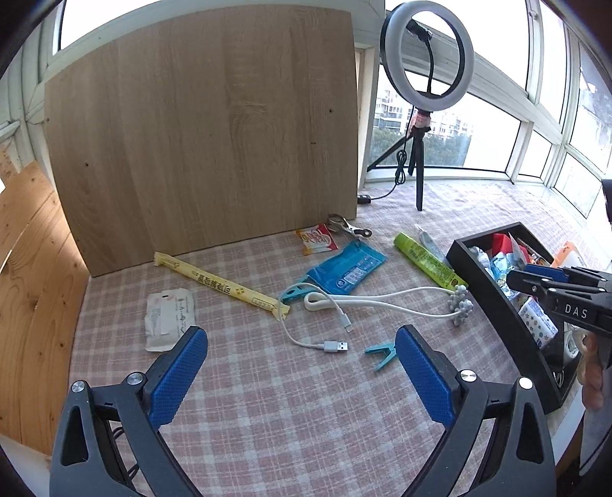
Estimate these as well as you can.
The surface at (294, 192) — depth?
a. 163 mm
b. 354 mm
b. 354 mm
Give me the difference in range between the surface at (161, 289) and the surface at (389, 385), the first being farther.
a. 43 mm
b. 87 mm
b. 87 mm
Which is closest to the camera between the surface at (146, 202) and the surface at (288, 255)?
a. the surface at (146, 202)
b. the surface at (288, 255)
a. the surface at (146, 202)
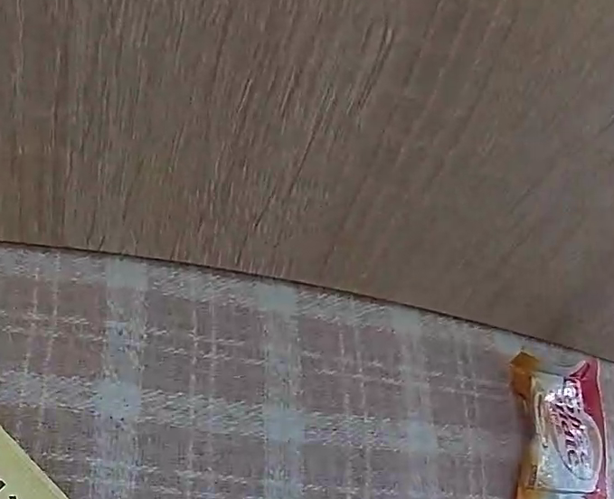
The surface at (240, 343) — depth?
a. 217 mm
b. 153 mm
b. 153 mm
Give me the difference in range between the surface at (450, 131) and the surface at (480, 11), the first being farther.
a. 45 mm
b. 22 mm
b. 22 mm
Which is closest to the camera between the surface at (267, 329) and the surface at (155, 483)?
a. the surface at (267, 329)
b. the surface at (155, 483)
b. the surface at (155, 483)
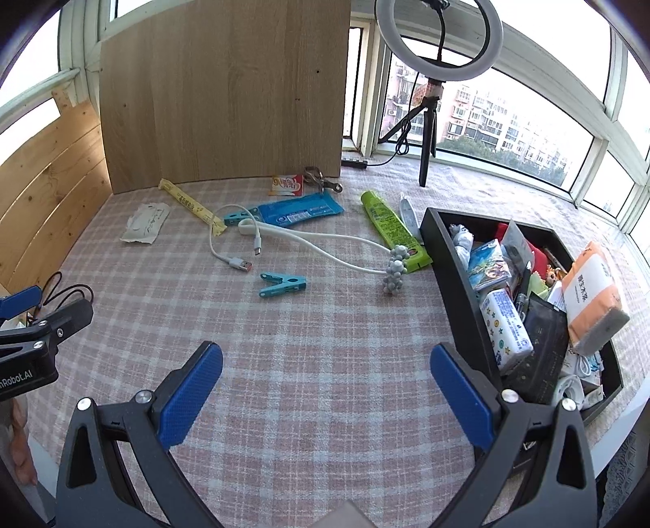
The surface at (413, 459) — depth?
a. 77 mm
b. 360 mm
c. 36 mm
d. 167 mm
d. 167 mm
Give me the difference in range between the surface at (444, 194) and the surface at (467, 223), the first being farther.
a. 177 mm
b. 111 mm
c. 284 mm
b. 111 mm
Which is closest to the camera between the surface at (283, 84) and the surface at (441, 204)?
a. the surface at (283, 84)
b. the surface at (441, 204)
a. the surface at (283, 84)
